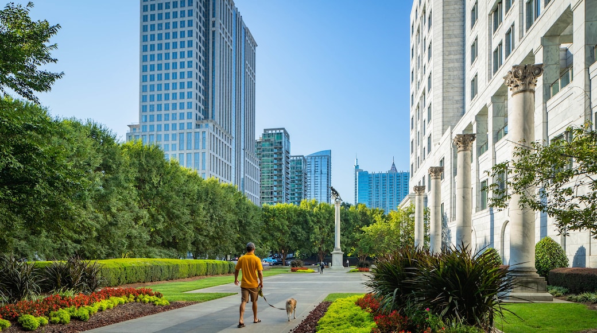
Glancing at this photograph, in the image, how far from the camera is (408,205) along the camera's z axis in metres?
71.5

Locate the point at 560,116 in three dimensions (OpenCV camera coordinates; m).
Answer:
(12.51, -2.37, 23.42)

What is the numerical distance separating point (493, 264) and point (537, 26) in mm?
21368

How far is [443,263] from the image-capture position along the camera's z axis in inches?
383

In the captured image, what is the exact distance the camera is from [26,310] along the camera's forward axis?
1167 centimetres

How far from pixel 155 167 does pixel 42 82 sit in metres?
24.9

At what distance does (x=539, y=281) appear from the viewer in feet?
58.5

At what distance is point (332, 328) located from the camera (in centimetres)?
1063

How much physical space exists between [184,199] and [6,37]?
3267 centimetres

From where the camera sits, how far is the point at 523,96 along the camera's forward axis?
19.4m

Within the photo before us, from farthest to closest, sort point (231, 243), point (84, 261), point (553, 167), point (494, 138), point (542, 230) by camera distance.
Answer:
point (231, 243)
point (494, 138)
point (542, 230)
point (84, 261)
point (553, 167)

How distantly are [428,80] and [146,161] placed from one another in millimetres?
34942

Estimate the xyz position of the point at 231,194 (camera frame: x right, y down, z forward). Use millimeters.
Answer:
(-9097, 3865, 66750)

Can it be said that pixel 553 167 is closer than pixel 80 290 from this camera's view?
Yes

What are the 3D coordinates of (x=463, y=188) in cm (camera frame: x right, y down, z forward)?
(943, 126, 2805)

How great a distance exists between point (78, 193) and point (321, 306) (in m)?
13.9

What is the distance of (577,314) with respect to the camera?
1278 cm

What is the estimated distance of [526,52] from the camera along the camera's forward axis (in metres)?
28.0

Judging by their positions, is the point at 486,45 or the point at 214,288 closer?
the point at 214,288

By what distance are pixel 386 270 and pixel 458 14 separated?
47.7 m

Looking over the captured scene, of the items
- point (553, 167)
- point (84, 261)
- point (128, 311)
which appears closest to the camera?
point (553, 167)

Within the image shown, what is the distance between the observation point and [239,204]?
226 feet

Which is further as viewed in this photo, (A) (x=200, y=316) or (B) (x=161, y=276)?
(B) (x=161, y=276)
